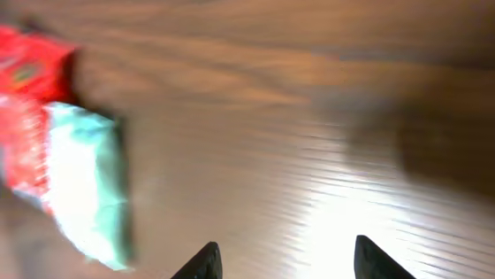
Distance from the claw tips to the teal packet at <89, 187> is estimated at 179 millimetres.
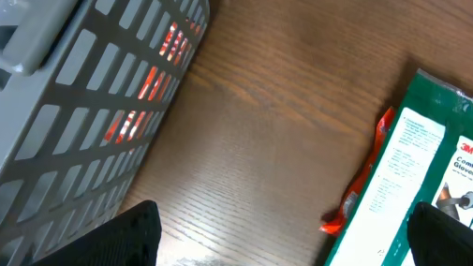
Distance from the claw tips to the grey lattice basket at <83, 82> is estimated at 119 millimetres.
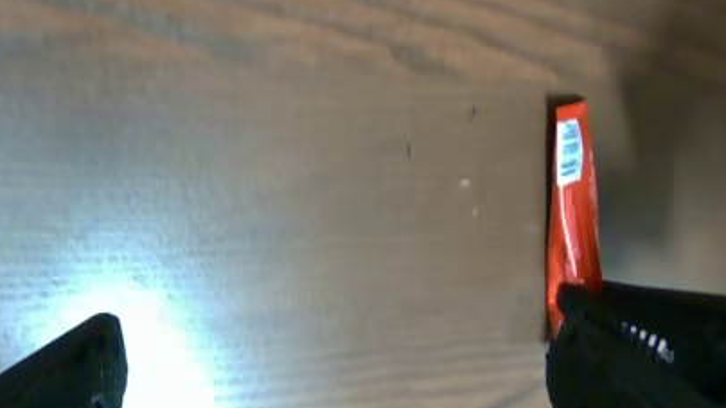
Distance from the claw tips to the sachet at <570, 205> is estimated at 254 millimetres.
